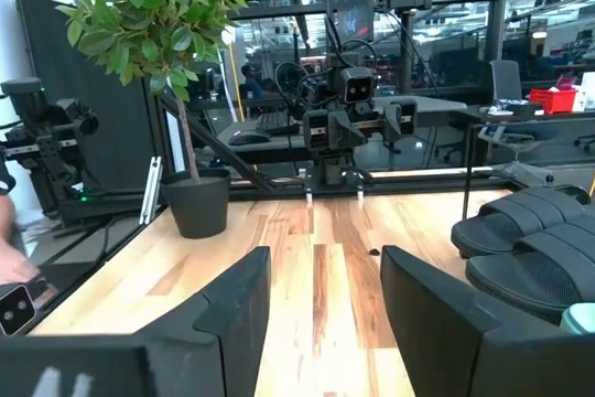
the wide strap at (580, 268) left or right of hand	right
the wide strap at (580, 268) forward offset from fingertips along the gripper's pointing direction	6.1 inches
